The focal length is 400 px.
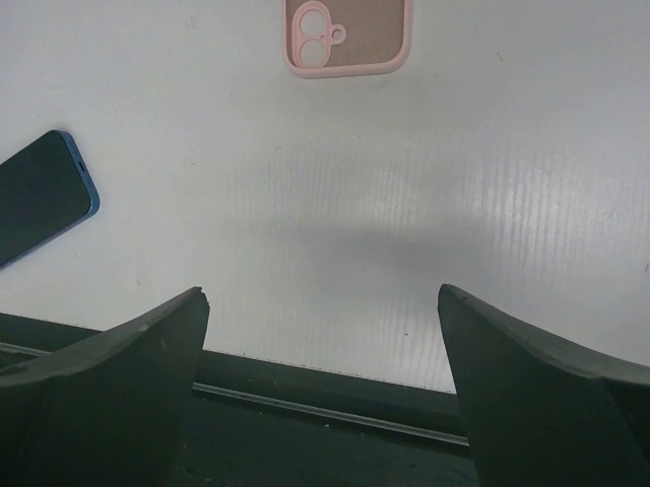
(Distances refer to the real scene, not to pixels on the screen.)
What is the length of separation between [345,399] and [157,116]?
9.28 inches

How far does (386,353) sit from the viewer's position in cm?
25.3

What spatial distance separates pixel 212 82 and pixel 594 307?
27.1 cm

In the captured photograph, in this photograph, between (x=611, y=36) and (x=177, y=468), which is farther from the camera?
(x=177, y=468)

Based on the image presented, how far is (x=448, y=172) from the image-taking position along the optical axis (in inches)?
9.06

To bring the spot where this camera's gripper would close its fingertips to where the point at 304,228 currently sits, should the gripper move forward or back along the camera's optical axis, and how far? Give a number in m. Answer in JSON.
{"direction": "forward", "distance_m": 0.109}

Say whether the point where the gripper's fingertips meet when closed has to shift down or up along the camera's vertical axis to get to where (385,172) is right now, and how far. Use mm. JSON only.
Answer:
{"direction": "up", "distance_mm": 64}

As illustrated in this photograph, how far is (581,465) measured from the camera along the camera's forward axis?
6.9cm

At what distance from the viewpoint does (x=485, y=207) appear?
0.744 ft

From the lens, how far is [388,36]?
9.05 inches

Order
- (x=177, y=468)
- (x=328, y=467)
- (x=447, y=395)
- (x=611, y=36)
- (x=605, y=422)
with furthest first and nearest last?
1. (x=177, y=468)
2. (x=328, y=467)
3. (x=447, y=395)
4. (x=611, y=36)
5. (x=605, y=422)

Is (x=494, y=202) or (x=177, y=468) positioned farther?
(x=177, y=468)

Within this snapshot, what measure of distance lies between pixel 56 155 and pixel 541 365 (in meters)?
0.345

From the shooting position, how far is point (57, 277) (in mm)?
321

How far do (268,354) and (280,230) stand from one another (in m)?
0.087

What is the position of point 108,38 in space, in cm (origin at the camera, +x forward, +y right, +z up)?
(28.2, -15.7, 15.2)

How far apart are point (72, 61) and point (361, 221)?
9.79 inches

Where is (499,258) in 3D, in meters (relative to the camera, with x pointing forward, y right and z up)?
(0.228, 0.100, -0.005)

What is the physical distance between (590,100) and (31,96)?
38.5 cm

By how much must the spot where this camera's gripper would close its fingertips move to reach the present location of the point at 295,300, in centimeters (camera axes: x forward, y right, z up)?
(11.6, -2.0, -1.7)

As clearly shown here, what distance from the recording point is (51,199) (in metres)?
0.305

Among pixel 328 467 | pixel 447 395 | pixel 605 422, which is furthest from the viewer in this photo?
pixel 328 467

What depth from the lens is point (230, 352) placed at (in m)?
0.285

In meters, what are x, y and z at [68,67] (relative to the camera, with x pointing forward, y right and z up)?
(0.294, -0.193, 0.136)

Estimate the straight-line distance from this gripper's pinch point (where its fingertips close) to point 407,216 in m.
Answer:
0.110

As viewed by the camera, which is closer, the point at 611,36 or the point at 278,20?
the point at 611,36

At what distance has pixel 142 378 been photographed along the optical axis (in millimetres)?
97
